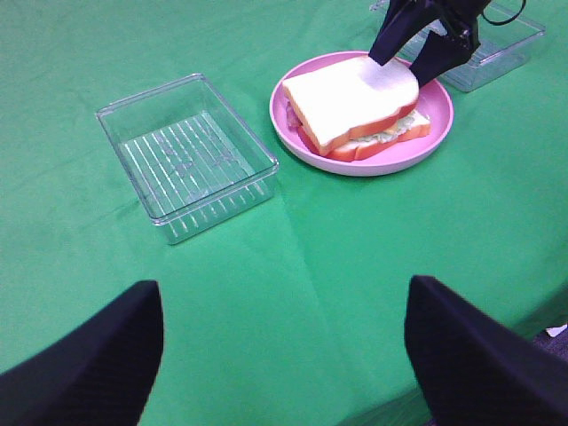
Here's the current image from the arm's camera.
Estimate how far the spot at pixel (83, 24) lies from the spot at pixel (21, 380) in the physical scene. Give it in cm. 77.3 centimetres
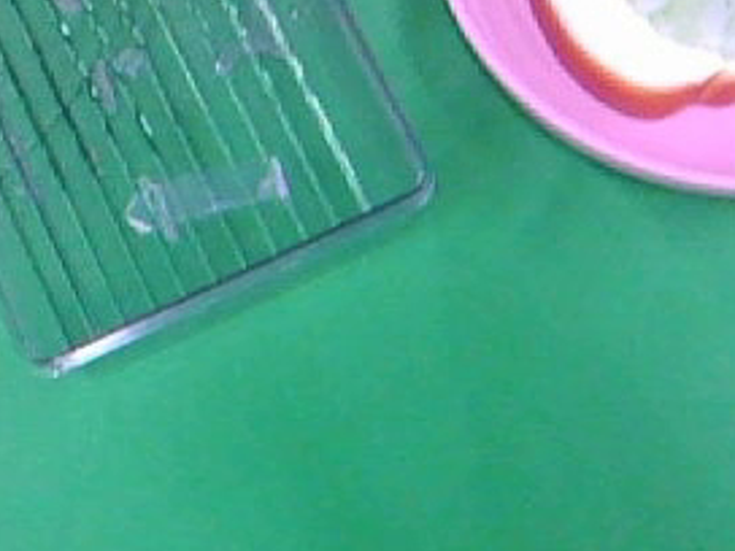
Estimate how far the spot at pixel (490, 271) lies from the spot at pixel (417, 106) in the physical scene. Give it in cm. 6.2 centimetres
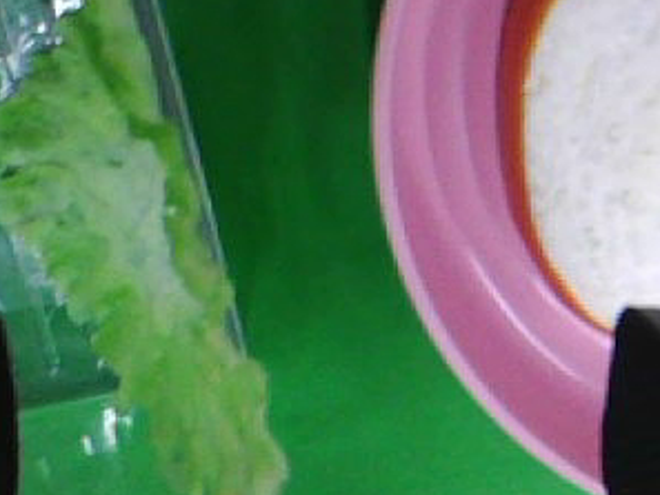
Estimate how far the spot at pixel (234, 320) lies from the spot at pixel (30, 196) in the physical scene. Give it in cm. 5.4 centimetres
